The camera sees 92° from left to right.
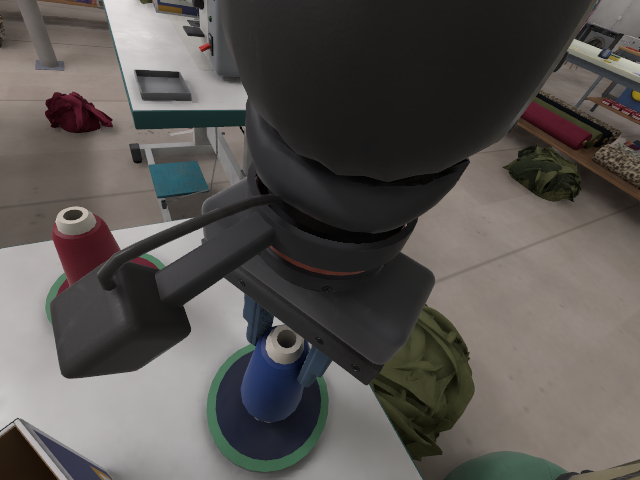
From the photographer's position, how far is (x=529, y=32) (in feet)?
0.170

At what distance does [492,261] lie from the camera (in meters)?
1.759

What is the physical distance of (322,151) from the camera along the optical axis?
76 mm

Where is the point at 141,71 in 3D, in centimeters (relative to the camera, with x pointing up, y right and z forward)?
(39.1, -41.5, 71.9)

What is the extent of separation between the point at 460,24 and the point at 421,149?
24mm

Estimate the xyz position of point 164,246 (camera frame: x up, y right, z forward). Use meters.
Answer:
(-0.009, -0.209, 0.415)

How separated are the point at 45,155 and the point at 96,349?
2.042 metres

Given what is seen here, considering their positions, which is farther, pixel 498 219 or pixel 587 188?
pixel 587 188

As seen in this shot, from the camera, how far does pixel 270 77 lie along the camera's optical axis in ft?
0.210

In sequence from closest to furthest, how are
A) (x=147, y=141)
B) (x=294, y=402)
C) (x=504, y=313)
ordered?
(x=294, y=402)
(x=504, y=313)
(x=147, y=141)

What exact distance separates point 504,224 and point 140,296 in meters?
2.348

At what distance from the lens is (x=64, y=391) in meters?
0.282

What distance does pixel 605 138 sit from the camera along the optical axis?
279.6cm

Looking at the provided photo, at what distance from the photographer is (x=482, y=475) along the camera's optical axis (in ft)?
2.699

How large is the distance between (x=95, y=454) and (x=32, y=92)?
253.4cm

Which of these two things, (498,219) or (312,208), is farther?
(498,219)

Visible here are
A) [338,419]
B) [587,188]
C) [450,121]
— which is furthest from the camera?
[587,188]

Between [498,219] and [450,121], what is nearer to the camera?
[450,121]

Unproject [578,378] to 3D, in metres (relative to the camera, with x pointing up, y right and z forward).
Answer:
(-0.599, 1.118, 1.338)

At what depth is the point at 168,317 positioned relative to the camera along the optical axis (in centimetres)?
8.7

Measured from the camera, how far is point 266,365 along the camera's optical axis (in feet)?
0.710

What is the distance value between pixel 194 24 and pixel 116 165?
90.3 cm

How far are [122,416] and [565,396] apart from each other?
1610 millimetres
